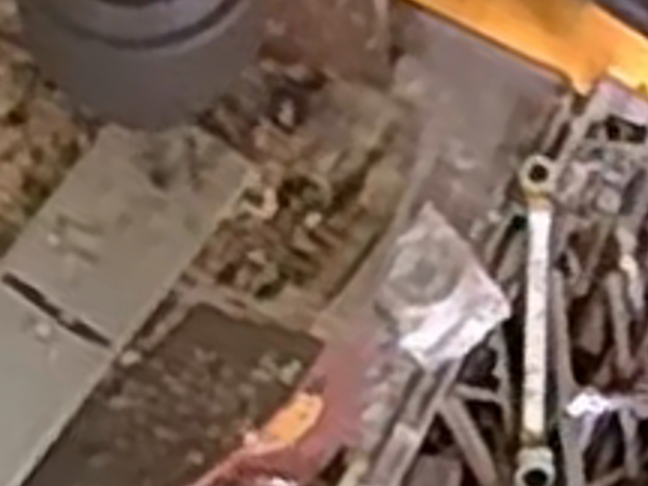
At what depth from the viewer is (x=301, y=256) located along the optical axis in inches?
20.89

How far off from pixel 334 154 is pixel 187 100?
10.4cm

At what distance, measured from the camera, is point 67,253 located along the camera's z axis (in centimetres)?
52.5

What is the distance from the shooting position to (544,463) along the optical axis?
0.98 meters

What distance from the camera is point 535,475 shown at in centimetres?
97.5

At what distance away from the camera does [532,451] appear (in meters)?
0.98

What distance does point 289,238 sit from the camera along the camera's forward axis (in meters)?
0.53

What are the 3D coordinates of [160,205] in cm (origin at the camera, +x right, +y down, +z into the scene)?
(-4.2, -1.0, 53.1)

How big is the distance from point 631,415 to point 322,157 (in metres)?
0.49

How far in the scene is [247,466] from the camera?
942mm

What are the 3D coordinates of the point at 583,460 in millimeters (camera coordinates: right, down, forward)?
(123, 103, 980)

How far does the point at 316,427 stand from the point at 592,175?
0.20m

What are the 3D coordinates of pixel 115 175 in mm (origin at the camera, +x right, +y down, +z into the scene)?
(-55, -18, 534)

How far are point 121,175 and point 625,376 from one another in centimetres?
50.8

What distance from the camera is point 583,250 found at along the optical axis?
1019 mm

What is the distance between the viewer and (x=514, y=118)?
1.00m
